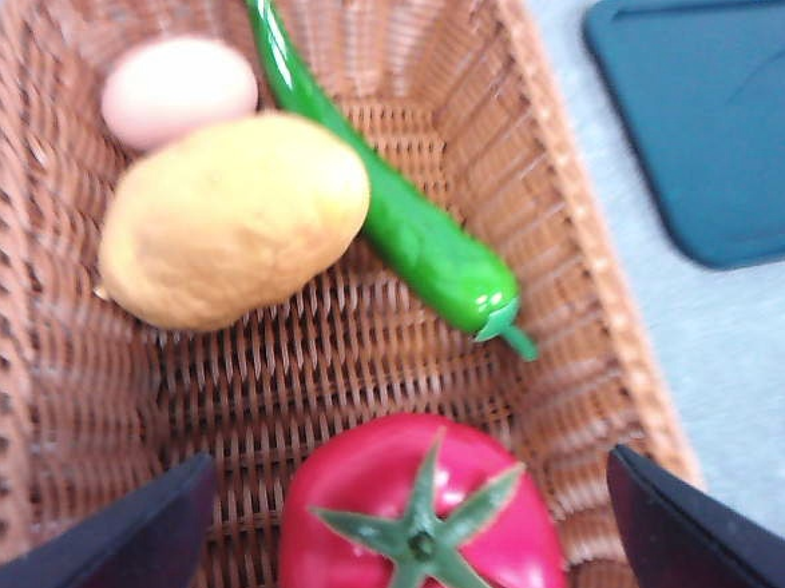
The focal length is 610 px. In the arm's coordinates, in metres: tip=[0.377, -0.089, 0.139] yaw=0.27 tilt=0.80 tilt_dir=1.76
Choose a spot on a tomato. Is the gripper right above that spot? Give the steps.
Tomato: pixel (424, 547)
Where the gripper would land: (406, 494)
Offset right in the picture ≈ 0.005 m
Offset up in the picture ≈ -0.012 m
Picture right, in the arm's axes = (cos(yaw), sin(yaw)) = (cos(0.27), sin(0.27)) = (0.964, 0.267)
Picture up, in the arm's axes = (-sin(yaw), cos(yaw)) = (-0.267, 0.964)
Move = offset right * picture right + offset up * picture up = 0.005 * (0.964, 0.267) + (-0.012) * (-0.267, 0.964) = (0.008, -0.010) m
New position = tip + move = (0.377, -0.089) + (0.008, -0.010) = (0.385, -0.099) m
Length of the move = sqrt(0.008^2 + (-0.010)^2) = 0.013 m
Lined up (within 0.02 m)? 0.013 < 0.02, so yes
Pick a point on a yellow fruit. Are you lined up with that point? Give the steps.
Yellow fruit: pixel (232, 219)
Where the gripper would land: (406, 494)
Offset right in the picture ≈ -0.054 m
Offset up in the picture ≈ 0.085 m
Picture right, in the arm's axes = (cos(yaw), sin(yaw)) = (cos(0.27), sin(0.27)) = (0.964, 0.267)
Picture up, in the arm's axes = (-sin(yaw), cos(yaw)) = (-0.267, 0.964)
Move = offset right * picture right + offset up * picture up = -0.054 * (0.964, 0.267) + 0.085 * (-0.267, 0.964) = (-0.075, 0.068) m
New position = tip + move = (0.377, -0.089) + (-0.075, 0.068) = (0.302, -0.021) m
Length of the move = sqrt((-0.075)^2 + 0.068^2) = 0.101 m
Lined up (within 0.02 m)? 0.101 >= 0.02, so no
